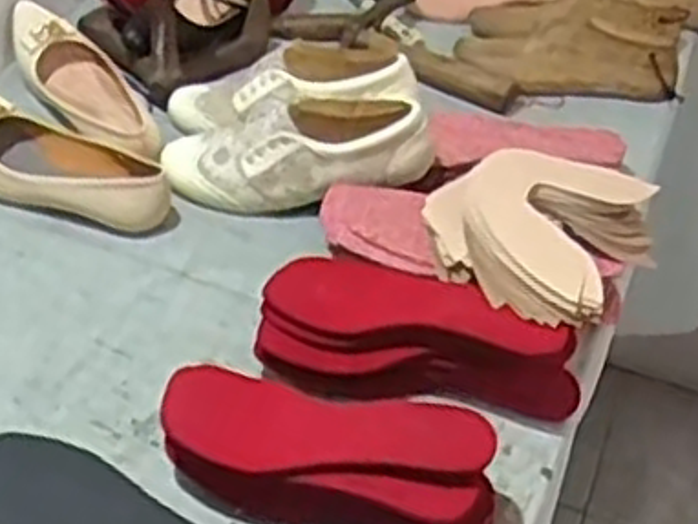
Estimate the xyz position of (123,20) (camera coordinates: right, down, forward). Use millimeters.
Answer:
(-238, -255, 1208)

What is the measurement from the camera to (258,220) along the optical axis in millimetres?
1056

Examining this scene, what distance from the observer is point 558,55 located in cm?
118.9

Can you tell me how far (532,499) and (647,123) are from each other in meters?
0.526

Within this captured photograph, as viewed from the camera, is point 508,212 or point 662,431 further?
point 662,431

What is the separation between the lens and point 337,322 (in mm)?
899

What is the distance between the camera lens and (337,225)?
0.976 m

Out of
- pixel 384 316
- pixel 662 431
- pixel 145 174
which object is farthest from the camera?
pixel 662 431

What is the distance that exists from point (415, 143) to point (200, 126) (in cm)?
23.5

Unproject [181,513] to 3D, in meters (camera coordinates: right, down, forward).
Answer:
(-0.120, 0.181, 0.848)

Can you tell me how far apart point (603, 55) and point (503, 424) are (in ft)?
1.546

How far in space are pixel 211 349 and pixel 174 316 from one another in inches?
1.87

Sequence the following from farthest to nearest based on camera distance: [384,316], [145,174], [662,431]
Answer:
[662,431], [145,174], [384,316]

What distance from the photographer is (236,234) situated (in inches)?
41.41

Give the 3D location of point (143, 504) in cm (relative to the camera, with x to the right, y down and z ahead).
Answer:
(-14.3, 16.8, 82.2)

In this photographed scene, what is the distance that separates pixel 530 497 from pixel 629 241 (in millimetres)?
233

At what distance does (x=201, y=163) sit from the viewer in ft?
3.473

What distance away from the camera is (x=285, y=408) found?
81.9 cm

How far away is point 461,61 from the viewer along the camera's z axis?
47.48 inches

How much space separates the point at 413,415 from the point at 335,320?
0.417ft

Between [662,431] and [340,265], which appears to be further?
[662,431]

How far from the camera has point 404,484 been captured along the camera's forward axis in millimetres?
788

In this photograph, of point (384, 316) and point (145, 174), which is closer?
point (384, 316)
